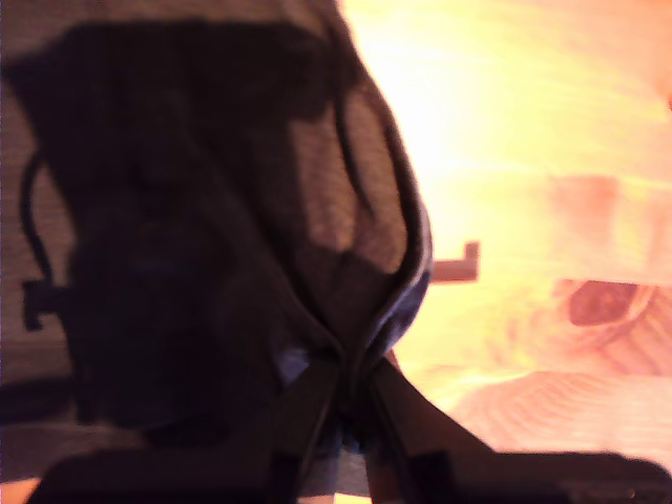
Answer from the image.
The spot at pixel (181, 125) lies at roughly 7.3 inches from the camera.
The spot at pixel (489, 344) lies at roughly 8.9 inches from the camera.
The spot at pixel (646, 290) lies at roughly 8.9 inches from the camera.
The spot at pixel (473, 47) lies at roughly 7.5 inches from the camera.
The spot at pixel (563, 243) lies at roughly 8.5 inches from the camera.
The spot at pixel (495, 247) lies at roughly 8.4 inches from the camera.
